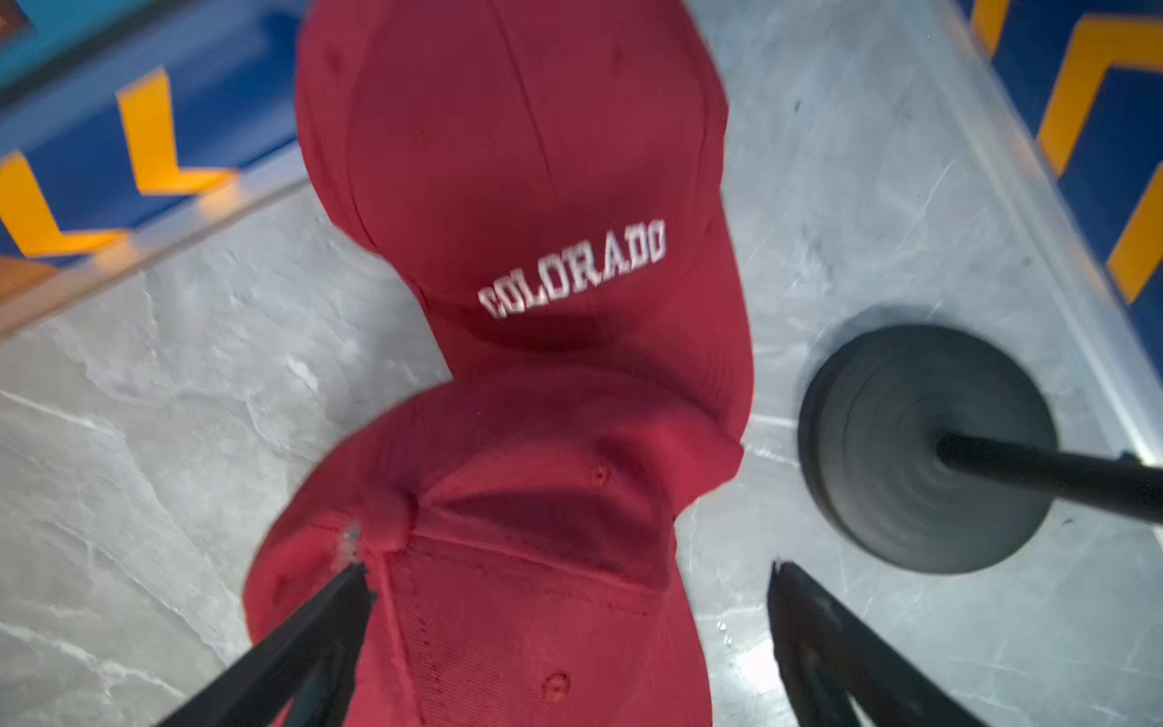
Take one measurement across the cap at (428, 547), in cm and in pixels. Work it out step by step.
Physical size ≈ 14.8 cm
Endpoints: (261, 547), (675, 547)
Apparent size = 675 − 261 = 414 px
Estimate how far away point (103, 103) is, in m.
0.20
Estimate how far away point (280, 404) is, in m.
0.24
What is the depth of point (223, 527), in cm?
23.7
